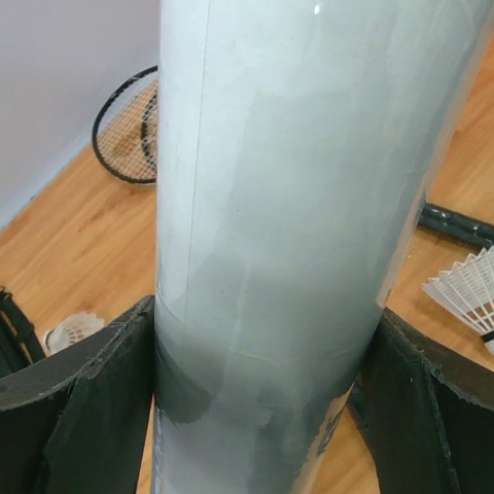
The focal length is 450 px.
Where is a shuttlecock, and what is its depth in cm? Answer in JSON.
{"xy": [82, 323], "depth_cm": 47.9}
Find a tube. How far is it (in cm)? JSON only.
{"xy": [316, 86], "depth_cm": 6.5}
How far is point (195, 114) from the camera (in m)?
0.074
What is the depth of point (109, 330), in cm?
10.8
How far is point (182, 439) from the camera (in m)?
0.127
